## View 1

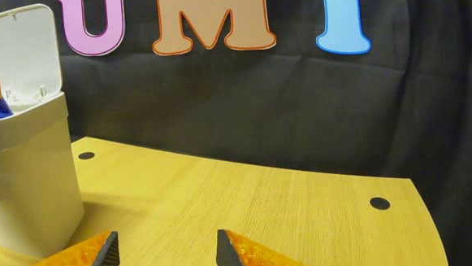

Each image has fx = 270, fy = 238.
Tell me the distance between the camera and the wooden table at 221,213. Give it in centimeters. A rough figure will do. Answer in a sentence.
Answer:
That's 51 centimetres.
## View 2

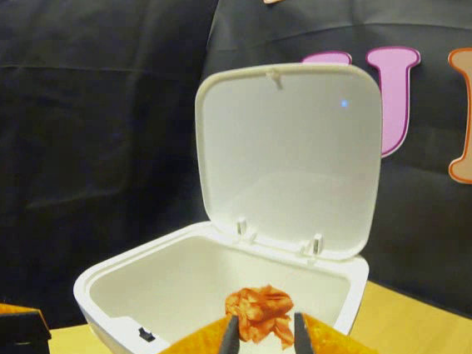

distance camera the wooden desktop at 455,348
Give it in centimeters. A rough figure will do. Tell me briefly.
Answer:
About 27 centimetres.
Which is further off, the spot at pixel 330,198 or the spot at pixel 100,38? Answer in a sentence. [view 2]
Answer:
It would be the spot at pixel 100,38.
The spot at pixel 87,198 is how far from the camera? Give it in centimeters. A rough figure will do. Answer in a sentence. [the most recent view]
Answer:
It's about 103 centimetres away.
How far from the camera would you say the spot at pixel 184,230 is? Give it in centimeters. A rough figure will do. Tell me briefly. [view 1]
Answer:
Roughly 45 centimetres.
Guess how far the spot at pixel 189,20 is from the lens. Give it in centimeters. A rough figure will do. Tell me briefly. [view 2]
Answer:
Maybe 82 centimetres.
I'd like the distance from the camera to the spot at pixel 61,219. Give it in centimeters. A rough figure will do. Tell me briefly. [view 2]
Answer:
Somewhere near 96 centimetres.
